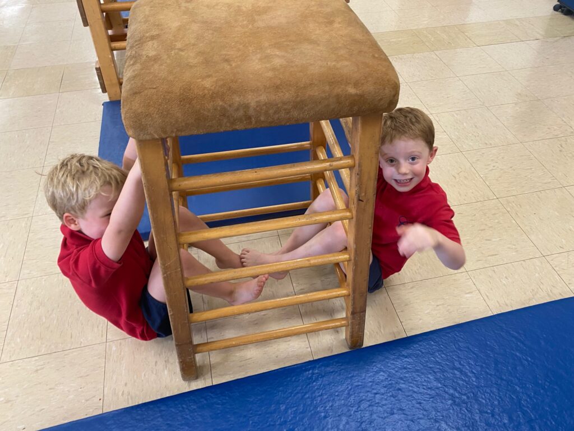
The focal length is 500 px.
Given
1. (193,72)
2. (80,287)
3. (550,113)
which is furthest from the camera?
(550,113)

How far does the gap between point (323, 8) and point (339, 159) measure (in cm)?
36

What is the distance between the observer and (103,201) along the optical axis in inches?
43.3

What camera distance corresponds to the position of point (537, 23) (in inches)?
119

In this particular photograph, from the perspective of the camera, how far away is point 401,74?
2.56 meters

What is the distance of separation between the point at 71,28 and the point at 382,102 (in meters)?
2.83

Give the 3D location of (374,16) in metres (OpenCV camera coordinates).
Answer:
(0.55, -1.25, 3.19)

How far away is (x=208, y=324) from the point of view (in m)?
1.46

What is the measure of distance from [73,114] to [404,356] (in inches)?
72.5

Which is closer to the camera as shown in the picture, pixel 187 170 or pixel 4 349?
pixel 4 349

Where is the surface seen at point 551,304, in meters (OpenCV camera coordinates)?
(0.75, 0.25, 1.42)

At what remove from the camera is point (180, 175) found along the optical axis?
1.49 m

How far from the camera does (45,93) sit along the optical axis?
249 centimetres

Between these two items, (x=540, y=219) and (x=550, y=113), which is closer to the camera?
(x=540, y=219)

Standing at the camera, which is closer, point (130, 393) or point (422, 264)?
point (130, 393)

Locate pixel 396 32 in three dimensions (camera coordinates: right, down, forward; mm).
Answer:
(648, -1083, 2984)

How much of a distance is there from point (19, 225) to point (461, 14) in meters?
2.78

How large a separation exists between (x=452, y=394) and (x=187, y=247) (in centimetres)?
82

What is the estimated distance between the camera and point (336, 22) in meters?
1.06

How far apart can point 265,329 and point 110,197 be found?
590 millimetres

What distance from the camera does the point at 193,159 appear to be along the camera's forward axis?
1.52 metres

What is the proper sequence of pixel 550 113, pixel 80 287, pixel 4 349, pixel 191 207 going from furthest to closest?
pixel 550 113
pixel 191 207
pixel 4 349
pixel 80 287

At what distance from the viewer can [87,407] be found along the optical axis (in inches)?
49.8
